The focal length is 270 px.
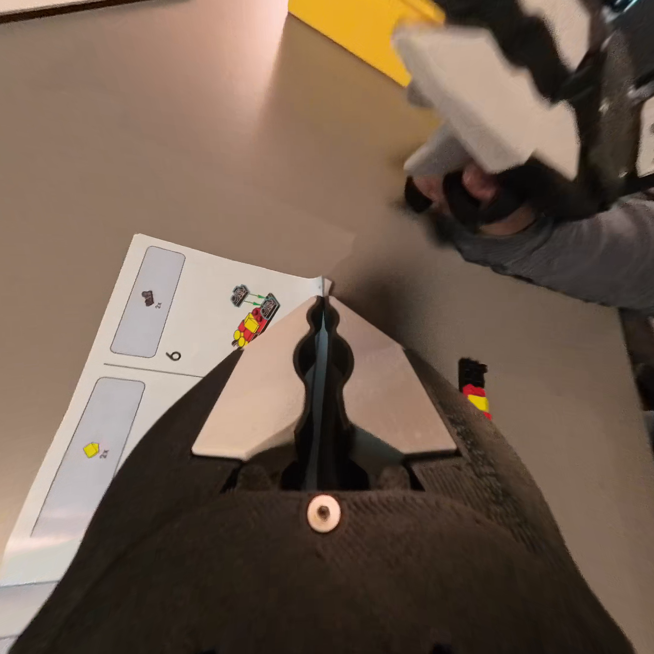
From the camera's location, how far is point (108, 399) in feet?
0.365

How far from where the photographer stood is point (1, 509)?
0.301 feet

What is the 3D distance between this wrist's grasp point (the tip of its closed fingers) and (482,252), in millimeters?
144

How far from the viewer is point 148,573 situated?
43 mm

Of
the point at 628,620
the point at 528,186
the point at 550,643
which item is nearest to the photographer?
the point at 550,643

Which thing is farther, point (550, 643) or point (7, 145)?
point (7, 145)

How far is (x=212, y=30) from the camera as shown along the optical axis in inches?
8.02

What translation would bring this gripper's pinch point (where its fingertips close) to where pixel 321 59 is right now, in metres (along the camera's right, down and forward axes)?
(-0.006, -0.223, 0.092)

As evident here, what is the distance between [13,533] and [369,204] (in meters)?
0.241

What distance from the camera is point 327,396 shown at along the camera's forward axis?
147mm

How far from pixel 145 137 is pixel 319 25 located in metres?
0.212

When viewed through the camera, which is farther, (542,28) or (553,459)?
(553,459)

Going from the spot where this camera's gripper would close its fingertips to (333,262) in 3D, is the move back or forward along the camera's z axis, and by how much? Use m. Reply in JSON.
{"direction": "forward", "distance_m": 0.026}

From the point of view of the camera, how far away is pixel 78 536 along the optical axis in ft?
0.306

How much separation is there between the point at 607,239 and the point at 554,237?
57mm

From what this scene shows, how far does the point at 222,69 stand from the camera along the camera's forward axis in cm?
19.5

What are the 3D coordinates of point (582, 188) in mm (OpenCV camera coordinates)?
(121, -65, 130)

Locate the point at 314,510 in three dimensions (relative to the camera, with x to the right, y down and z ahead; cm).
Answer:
(-0.2, 3.4, 5.1)

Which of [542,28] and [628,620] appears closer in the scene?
[542,28]

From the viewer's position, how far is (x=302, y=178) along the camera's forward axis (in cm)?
19.1

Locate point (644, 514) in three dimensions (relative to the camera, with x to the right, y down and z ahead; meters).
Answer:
(0.246, 0.145, 0.213)

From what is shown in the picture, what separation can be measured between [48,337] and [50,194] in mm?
70

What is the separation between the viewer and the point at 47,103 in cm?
14.1

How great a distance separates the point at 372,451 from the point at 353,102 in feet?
0.942

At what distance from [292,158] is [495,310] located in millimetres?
195

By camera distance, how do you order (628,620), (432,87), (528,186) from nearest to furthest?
1. (432,87)
2. (528,186)
3. (628,620)

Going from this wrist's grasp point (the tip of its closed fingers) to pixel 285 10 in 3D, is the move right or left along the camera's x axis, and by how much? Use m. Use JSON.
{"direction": "left", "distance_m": 0.038}
